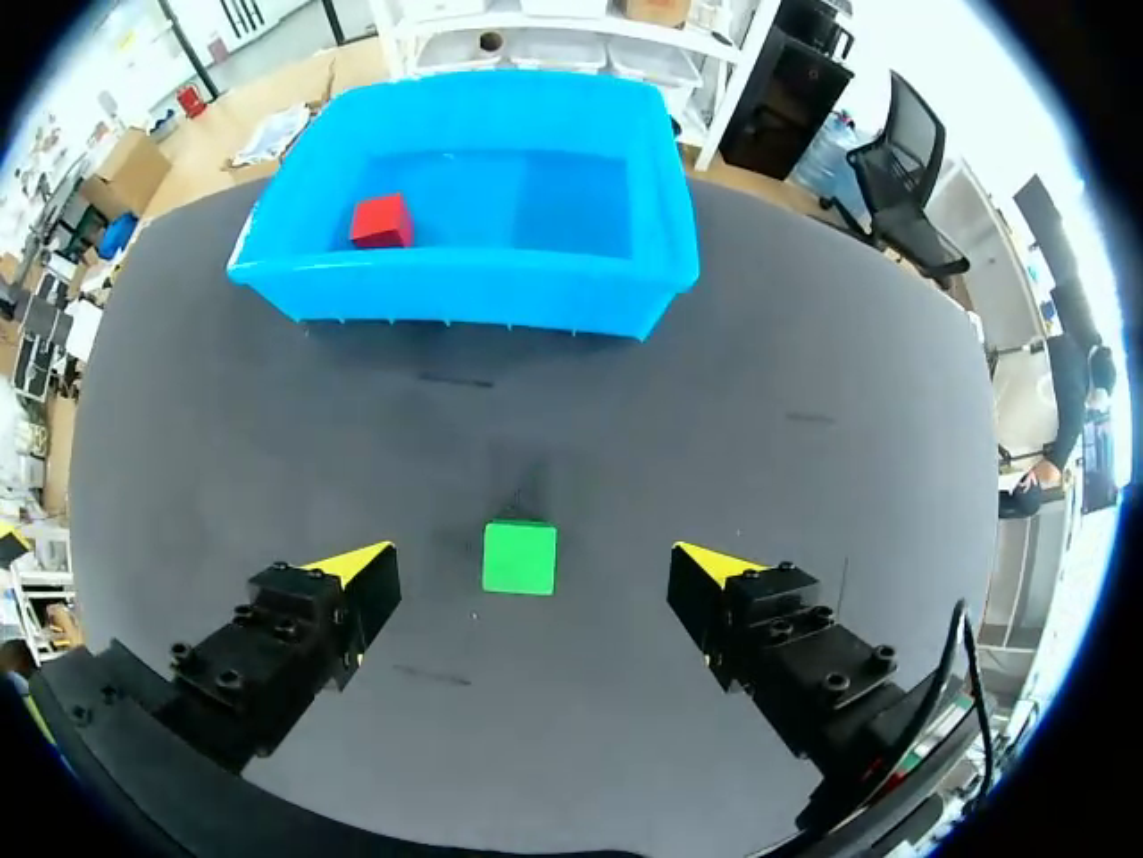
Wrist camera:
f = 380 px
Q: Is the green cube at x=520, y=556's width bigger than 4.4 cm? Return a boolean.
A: false
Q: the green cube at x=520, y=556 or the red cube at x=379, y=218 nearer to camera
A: The nearer one is the green cube.
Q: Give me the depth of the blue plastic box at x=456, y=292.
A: 16.0 cm or so.
